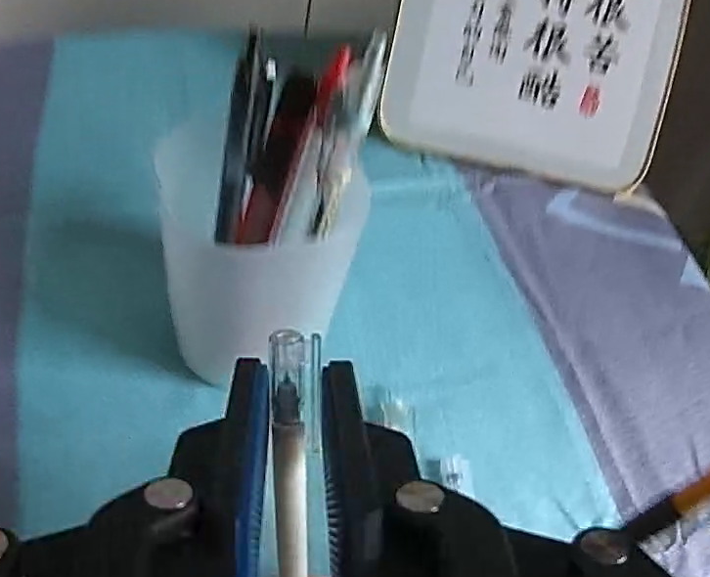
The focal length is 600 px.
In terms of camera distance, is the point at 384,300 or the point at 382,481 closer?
the point at 382,481

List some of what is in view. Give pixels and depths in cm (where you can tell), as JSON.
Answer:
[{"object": "frosted cup", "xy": [260, 265], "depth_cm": 18.4}, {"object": "slim white pen", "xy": [294, 568]}, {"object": "teal mat", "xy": [104, 275], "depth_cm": 26.8}]

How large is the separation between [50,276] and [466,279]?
210 millimetres

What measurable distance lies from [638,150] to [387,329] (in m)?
0.224

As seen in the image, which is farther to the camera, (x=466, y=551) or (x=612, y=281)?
(x=612, y=281)

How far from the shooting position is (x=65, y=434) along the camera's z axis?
218mm

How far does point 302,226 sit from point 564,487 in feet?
0.539

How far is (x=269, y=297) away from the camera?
0.660 ft

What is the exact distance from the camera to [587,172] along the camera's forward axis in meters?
0.373

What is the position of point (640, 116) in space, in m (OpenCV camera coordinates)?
(0.192, -0.109, 0.356)

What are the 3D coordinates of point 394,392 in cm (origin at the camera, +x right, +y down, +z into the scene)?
(1.8, 4.6, 26.4)

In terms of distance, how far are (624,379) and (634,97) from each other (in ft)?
0.607

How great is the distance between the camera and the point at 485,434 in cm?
25.9

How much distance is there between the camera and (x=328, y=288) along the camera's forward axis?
8.47 inches

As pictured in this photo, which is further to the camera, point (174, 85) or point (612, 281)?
point (174, 85)

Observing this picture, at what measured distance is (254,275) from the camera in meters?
0.188

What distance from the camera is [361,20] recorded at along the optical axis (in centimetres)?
65.3

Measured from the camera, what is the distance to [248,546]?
0.076 metres
